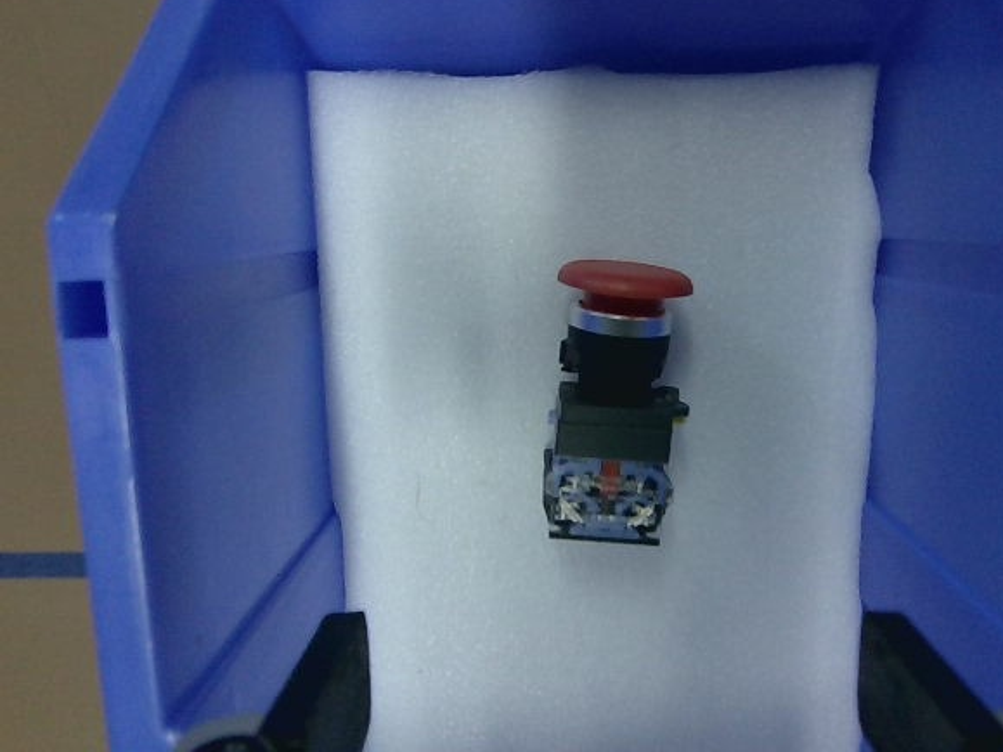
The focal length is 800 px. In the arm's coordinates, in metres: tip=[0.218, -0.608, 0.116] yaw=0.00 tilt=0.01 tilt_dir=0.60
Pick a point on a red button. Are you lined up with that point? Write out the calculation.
Red button: pixel (626, 288)
Spot straight below the gripper: (602, 515)
Offset right in the image ~ 0.007 m
Offset up in the image ~ 0.065 m
Image right, in the arm's axes = (cos(yaw), sin(yaw)) = (cos(0.00), sin(0.00)) = (1.000, 0.000)
Image up, in the arm's axes = (-sin(yaw), cos(yaw)) = (0.000, 1.000)
Move = offset right * image right + offset up * image up = 0.007 * (1.000, 0.000) + 0.065 * (0.000, 1.000) = (0.007, 0.065) m
Goal = tip + move = (0.218, -0.608) + (0.007, 0.065) = (0.225, -0.543) m
Length of the move = sqrt(0.007**2 + 0.065**2) = 0.065 m
Lined up (within 0.02 m)? 0.065 >= 0.02, so no
